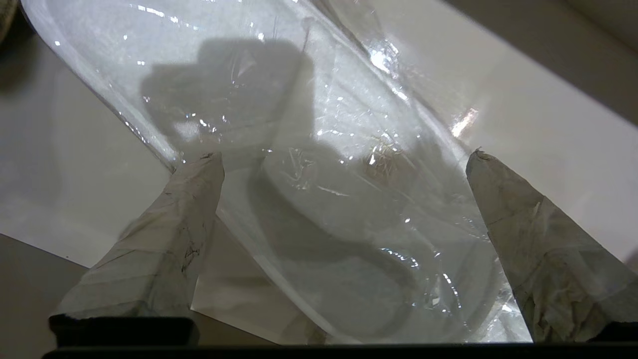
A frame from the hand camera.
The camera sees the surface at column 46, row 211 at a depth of 6.6 inches.
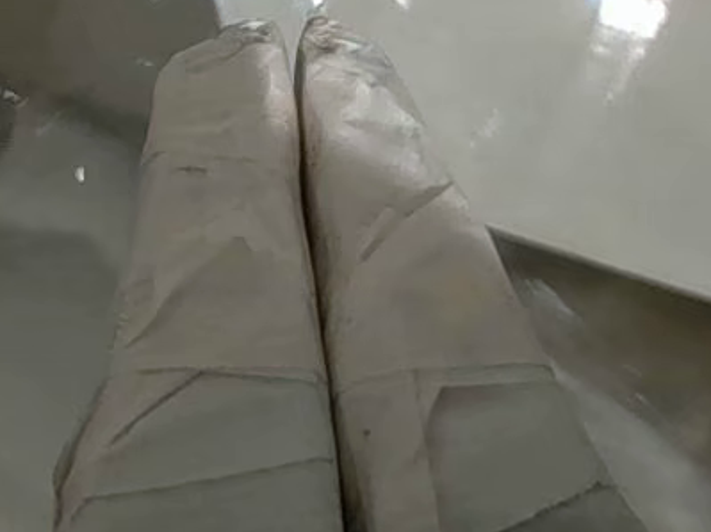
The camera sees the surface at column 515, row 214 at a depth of 8.3 inches.
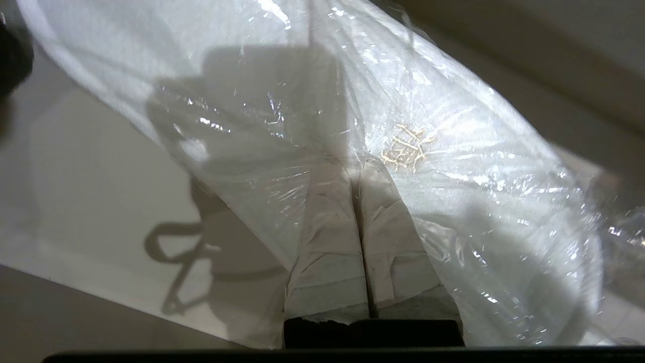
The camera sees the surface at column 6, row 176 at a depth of 7.6 inches.
